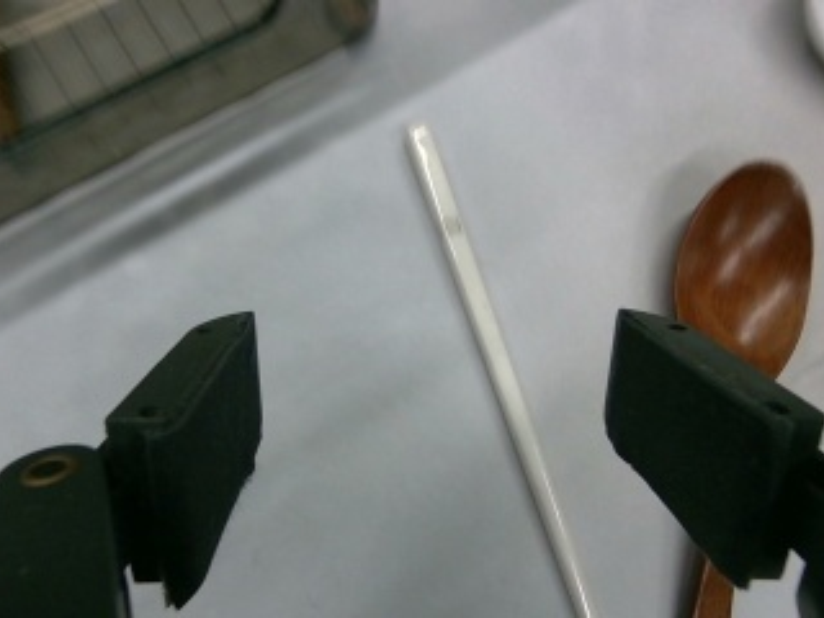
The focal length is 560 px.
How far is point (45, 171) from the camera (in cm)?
13.6
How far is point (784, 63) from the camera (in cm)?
18.3
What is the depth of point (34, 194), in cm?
14.3
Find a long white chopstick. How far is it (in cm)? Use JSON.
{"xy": [423, 148], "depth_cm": 16.7}
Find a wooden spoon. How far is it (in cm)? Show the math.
Pixel: (745, 251)
Edges: (680, 247), (810, 279)
Span in pixels = √((810 - 680)² + (279 - 247)²) = 134 px
Physical span ≈ 3.8 cm
Distance = focal length · physical span / span in pixels = 560 · 3.8 / 134 = 15.9 cm
